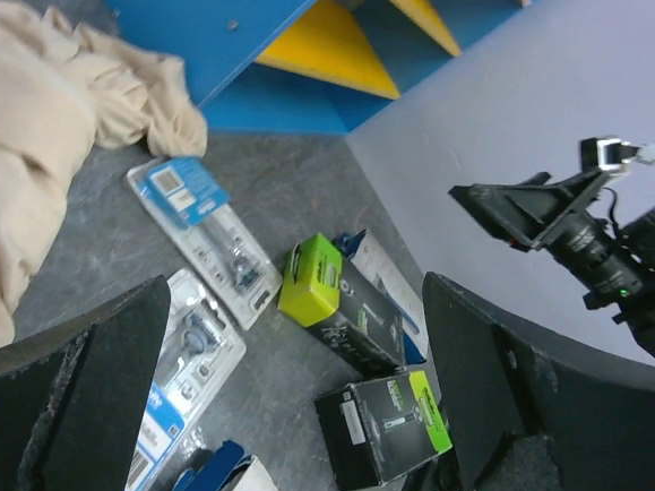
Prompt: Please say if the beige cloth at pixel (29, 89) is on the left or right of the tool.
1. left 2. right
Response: 1. left

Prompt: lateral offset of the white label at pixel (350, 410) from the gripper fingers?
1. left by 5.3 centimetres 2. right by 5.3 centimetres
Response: 2. right by 5.3 centimetres

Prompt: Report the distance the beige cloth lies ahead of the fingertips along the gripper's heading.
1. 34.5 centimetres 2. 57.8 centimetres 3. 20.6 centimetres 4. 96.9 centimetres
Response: 3. 20.6 centimetres

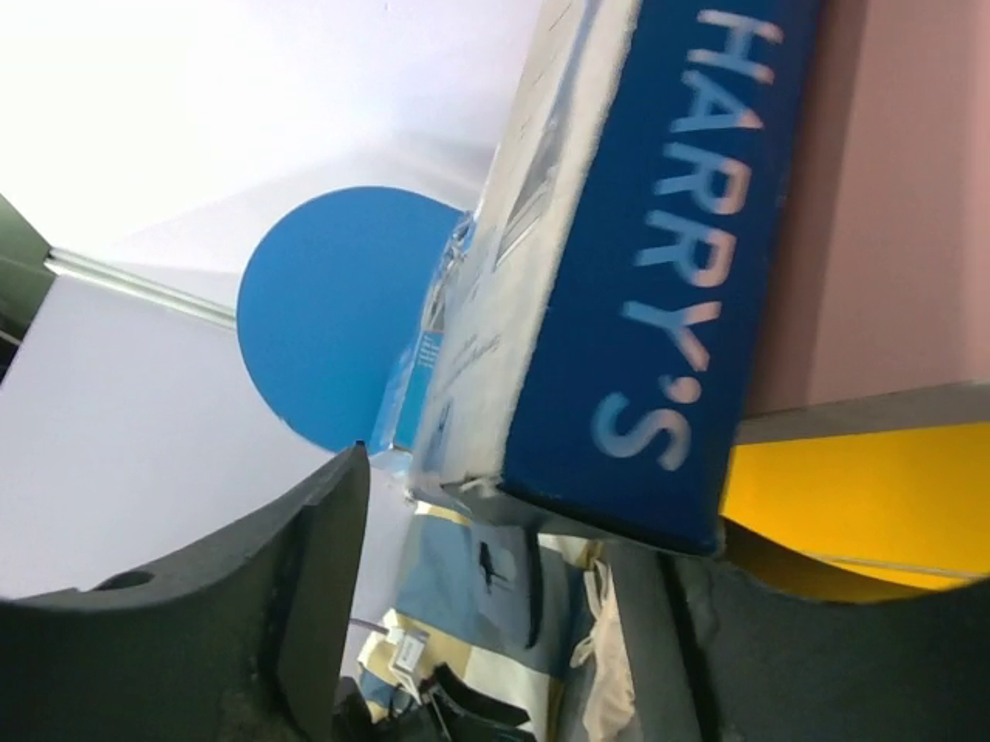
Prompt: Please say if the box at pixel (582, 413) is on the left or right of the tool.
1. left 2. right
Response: 2. right

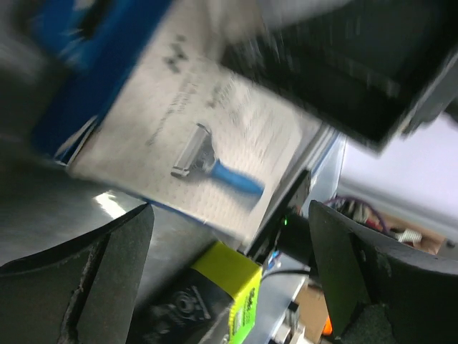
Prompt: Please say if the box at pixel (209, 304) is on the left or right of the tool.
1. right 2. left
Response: 2. left

